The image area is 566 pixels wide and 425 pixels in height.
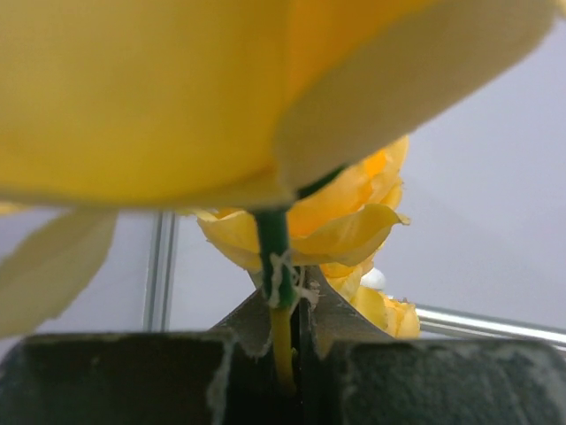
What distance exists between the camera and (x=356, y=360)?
0.032m

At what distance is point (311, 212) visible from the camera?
0.108 m

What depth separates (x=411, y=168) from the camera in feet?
1.662

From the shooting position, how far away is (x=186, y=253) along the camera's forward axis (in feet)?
2.184

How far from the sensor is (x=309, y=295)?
0.098m

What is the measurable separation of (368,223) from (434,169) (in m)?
0.426

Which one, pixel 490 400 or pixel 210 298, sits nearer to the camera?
pixel 490 400

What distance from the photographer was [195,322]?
0.641 m

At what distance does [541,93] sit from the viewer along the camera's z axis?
442mm

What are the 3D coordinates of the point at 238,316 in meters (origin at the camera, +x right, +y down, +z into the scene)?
(-0.010, 0.023, 0.087)

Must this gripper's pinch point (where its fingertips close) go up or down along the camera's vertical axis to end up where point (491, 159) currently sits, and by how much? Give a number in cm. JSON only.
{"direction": "up", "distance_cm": 8.5}

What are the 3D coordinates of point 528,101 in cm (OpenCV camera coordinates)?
(29.9, -13.5, 44.8)

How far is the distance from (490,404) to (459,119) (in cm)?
51.9

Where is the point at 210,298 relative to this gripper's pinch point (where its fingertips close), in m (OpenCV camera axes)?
(-0.124, 0.123, 0.487)

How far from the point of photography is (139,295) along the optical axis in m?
0.642

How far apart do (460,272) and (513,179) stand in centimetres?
13.1

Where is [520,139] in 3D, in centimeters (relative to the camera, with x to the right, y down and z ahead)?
(29.0, -8.9, 45.0)

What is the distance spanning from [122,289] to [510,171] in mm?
583

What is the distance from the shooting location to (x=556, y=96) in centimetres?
43.5

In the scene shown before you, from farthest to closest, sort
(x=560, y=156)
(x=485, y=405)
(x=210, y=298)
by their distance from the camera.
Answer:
(x=210, y=298) > (x=560, y=156) > (x=485, y=405)

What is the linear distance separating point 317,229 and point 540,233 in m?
0.441

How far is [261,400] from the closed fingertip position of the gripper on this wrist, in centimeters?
9.8

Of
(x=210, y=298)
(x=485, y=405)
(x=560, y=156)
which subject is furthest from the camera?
(x=210, y=298)

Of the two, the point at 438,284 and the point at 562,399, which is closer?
the point at 562,399

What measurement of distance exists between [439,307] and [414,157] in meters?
0.201

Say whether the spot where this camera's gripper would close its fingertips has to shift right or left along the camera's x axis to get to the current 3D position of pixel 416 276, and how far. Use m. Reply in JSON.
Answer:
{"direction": "right", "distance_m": 0.171}

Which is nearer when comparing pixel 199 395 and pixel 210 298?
pixel 199 395
